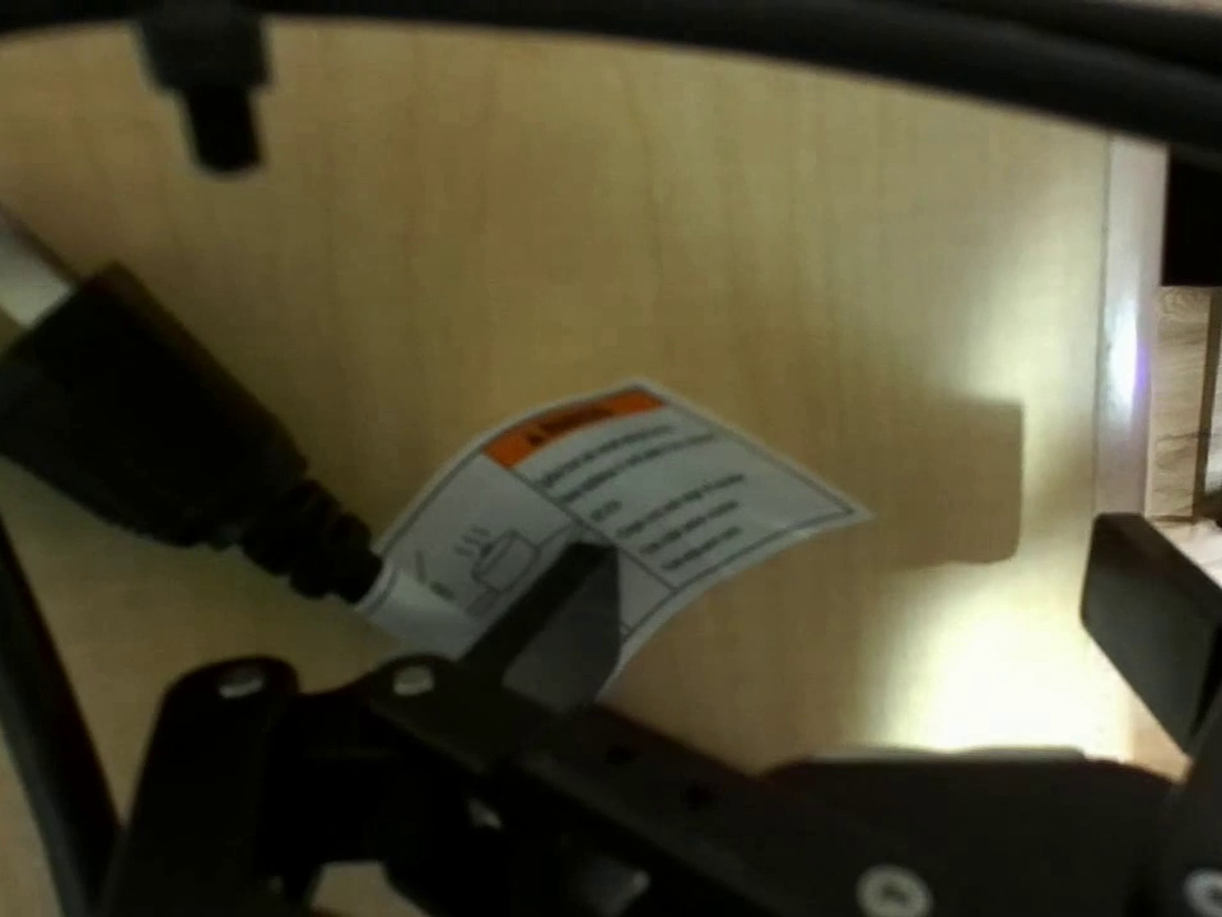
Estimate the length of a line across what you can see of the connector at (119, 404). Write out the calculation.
True size ~ 2.5 cm
Edges: (65, 493), (172, 319)
Size in pixels = sqrt((172 - 65)**2 + (493 - 319)**2) = 204 px
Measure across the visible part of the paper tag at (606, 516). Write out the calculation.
True size ~ 6.2 cm
Edges: (400, 639), (745, 435)
Size in pixels = sqrt((745 - 400)**2 + (639 - 435)**2) = 401 px
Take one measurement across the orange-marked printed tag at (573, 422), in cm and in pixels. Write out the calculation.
True size ~ 2.7 cm
Edges: (491, 456), (647, 392)
Size in pixels = sqrt((647 - 491)**2 + (456 - 392)**2) = 169 px
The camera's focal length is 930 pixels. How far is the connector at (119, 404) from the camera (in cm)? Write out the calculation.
Depth = focal length * true size / size in pixels = 930 * 2.5 / 204 = 11.4 cm
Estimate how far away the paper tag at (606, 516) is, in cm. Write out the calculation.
Depth = focal length * true size / size in pixels = 930 * 6.2 / 401 = 14.4 cm
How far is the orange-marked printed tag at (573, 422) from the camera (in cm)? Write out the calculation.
Depth = focal length * true size / size in pixels = 930 * 2.7 / 169 = 14.9 cm
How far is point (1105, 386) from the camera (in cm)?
18.4
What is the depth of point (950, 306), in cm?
16.7
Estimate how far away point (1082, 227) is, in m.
0.17
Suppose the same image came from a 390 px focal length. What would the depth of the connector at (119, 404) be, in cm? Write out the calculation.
Depth = focal length * true size / size in pixels = 390 * 2.5 / 204 = 4.8 cm
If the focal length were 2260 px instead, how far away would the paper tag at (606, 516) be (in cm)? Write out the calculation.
Depth = focal length * true size / size in pixels = 2260 * 6.2 / 401 = 34.9 cm
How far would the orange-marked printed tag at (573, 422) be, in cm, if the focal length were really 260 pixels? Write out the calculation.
Depth = focal length * true size / size in pixels = 260 * 2.7 / 169 = 4.2 cm
